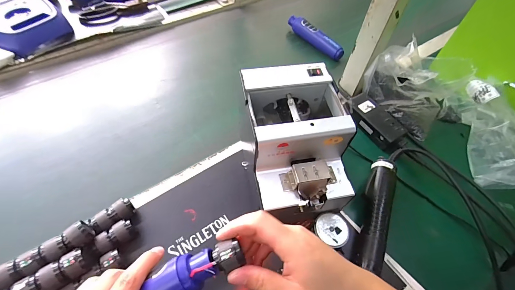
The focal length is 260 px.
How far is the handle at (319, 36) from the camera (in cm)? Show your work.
Edges: (289, 18), (341, 56)
Physical size ≈ 16.2 cm
Apparent size = √((341 − 289)² + (56 − 18)²) = 64 px
Distance = focal length × physical size / apparent size = 260 × 16.2 / 64 = 65.8 cm
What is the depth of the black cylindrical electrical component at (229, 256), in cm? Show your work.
Edges: (221, 241), (235, 269)
Physical size ≈ 3.0 cm
Apparent size = √((235 − 221)² + (269 − 241)²) = 31 px
Distance = focal length × physical size / apparent size = 260 × 3.0 / 31 = 25.2 cm
